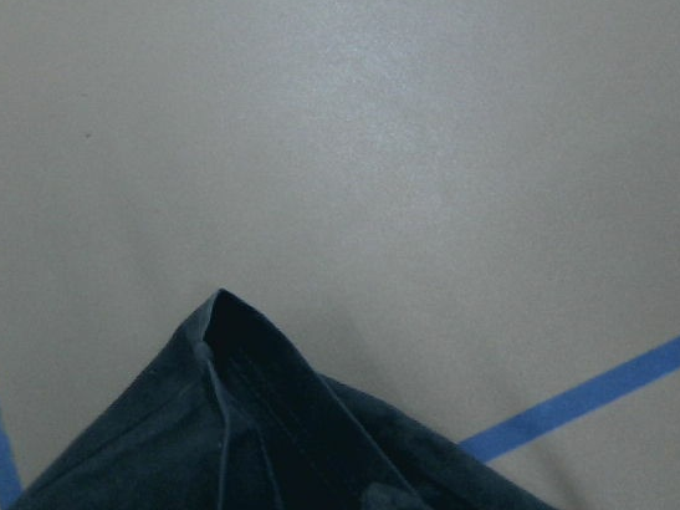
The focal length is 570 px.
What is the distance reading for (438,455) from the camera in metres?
0.208

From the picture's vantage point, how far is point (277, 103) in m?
0.252

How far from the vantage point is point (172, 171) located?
246 millimetres

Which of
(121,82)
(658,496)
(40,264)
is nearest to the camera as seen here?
(658,496)

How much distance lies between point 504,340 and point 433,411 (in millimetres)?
38

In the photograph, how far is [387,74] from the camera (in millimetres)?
253

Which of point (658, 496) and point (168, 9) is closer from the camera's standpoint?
point (658, 496)

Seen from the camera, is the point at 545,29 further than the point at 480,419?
Yes

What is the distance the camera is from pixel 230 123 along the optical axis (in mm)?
251

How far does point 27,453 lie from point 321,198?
15.0cm

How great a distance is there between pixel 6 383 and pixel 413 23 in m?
0.229

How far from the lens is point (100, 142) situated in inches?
9.95

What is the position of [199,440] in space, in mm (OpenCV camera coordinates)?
(-50, 66, 205)

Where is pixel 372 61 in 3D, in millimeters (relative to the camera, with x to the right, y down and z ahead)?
(14, -86, 255)

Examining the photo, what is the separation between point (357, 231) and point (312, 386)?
64mm

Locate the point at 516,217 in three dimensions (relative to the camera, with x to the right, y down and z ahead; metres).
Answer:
(0.070, -0.015, 0.231)

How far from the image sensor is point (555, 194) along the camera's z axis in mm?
233

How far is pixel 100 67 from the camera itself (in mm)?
264

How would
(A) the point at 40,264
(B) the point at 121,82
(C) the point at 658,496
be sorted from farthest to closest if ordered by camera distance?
(B) the point at 121,82 > (A) the point at 40,264 > (C) the point at 658,496

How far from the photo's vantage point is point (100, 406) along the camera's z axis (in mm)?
219

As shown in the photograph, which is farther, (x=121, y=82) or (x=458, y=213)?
(x=121, y=82)

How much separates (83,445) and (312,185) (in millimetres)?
133

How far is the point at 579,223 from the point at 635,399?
0.069 metres
